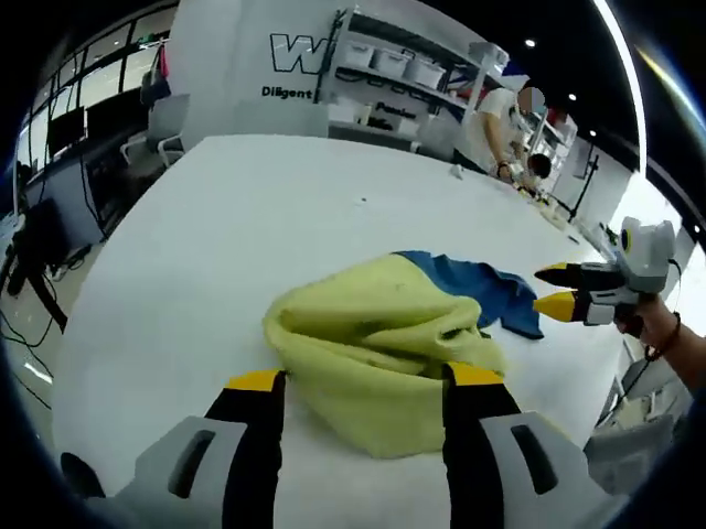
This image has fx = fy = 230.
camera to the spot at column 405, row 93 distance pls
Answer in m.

About 2.238 m.

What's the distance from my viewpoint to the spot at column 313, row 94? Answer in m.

The camera is 1.972 m from the spot at column 313, row 94.

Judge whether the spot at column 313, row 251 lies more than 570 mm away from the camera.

Nope.

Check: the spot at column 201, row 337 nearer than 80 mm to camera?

Nope.

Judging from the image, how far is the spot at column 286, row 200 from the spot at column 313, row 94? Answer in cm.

Straight line: 233.2 cm.

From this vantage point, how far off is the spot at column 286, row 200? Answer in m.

The camera is 0.401 m from the spot at column 286, row 200.

